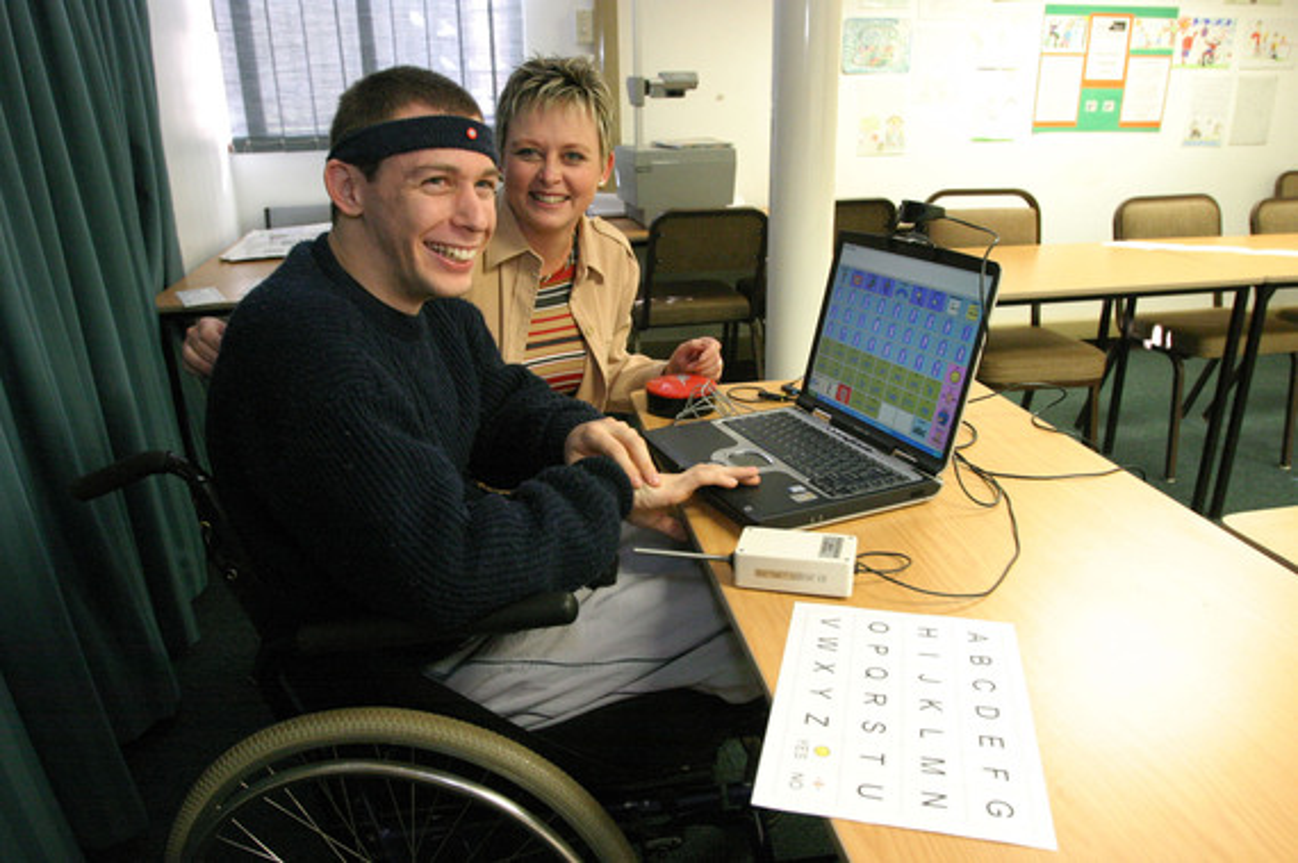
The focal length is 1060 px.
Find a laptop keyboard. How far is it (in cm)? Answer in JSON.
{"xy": [814, 454], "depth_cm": 130.8}
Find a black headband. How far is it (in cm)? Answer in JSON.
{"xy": [415, 137], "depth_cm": 111.5}
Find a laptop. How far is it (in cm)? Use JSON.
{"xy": [859, 392], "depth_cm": 135.4}
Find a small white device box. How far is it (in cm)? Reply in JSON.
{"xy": [795, 561], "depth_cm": 106.0}
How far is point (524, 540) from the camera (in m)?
1.052
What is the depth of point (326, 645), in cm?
102.5
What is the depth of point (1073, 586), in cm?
106.5
